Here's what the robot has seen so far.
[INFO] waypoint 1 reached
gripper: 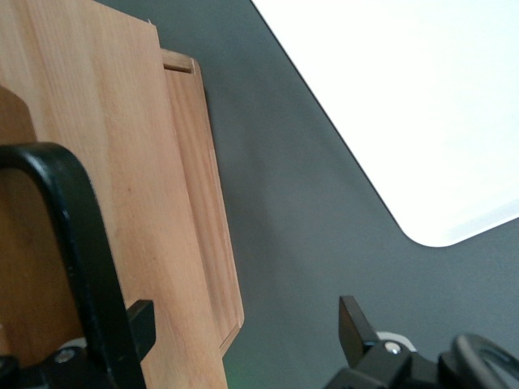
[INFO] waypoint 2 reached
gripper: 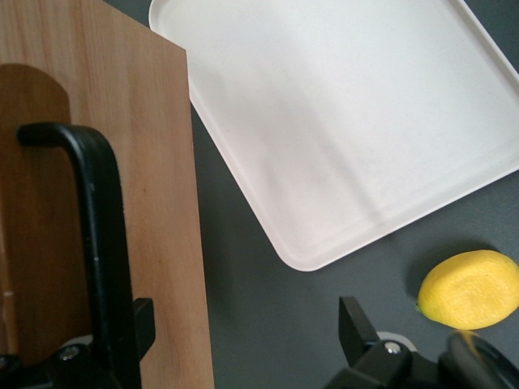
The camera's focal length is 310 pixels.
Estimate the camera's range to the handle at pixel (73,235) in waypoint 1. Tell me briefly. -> Roughly 8.6cm.
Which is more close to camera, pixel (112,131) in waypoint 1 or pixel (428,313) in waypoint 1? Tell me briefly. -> Looks like pixel (112,131) in waypoint 1.
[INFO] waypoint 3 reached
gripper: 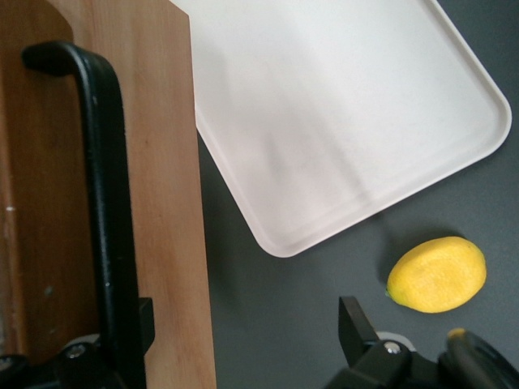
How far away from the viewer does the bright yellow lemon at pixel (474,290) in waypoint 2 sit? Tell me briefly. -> About 25.1cm.
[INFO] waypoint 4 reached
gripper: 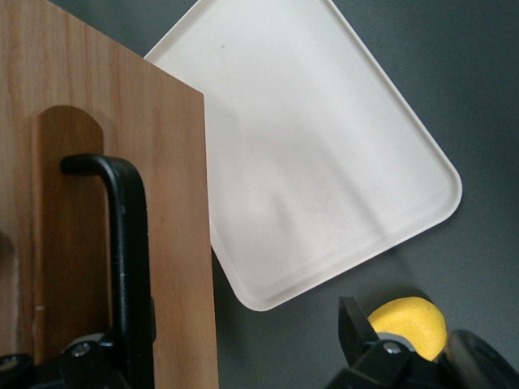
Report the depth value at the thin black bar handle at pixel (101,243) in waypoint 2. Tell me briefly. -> About 9.6cm from the camera.
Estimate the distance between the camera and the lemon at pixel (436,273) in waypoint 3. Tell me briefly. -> Maybe 26.0cm.
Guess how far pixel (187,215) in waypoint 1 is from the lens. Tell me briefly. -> It's 20.5cm away.
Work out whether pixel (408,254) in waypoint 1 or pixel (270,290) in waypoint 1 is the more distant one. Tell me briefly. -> Pixel (270,290) in waypoint 1 is the farther one.
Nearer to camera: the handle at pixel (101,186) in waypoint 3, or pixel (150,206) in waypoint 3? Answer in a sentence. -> It looks like the handle at pixel (101,186) in waypoint 3 is nearer.
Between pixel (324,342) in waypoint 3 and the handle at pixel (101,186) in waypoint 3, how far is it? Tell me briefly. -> Roughly 32.2cm.
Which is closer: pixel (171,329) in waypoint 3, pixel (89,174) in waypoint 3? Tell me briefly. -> Pixel (89,174) in waypoint 3.
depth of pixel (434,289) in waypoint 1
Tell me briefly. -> It's roughly 32.3cm from the lens.
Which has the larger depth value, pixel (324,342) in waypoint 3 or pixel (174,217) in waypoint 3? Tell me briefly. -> Farther: pixel (324,342) in waypoint 3
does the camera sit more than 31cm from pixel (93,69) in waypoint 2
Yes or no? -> No
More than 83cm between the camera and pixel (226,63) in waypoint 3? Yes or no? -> No
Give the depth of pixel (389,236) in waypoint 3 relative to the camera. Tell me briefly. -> About 31.0cm.
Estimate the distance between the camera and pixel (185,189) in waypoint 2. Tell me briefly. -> Estimated at 20.4cm.
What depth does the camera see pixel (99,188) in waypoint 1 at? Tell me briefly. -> Roughly 14.5cm.
